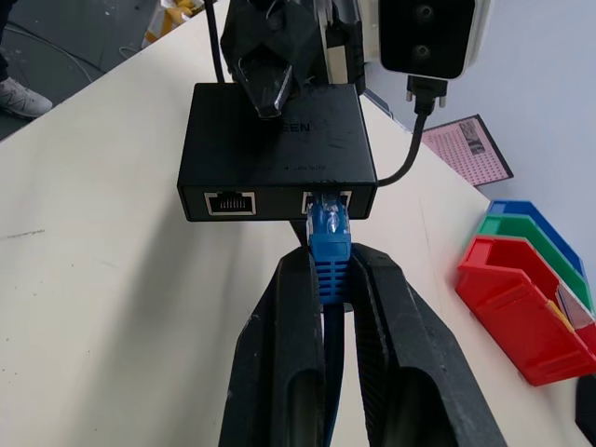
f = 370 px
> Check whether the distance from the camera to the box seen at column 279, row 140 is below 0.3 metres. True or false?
True
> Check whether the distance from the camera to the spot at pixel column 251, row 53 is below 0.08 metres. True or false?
False
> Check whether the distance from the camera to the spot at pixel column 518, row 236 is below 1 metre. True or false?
True
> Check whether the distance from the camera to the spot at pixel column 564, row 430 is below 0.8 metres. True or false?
True
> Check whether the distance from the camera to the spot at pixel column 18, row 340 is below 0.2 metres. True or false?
True
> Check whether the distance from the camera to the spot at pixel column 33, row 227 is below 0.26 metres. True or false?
True
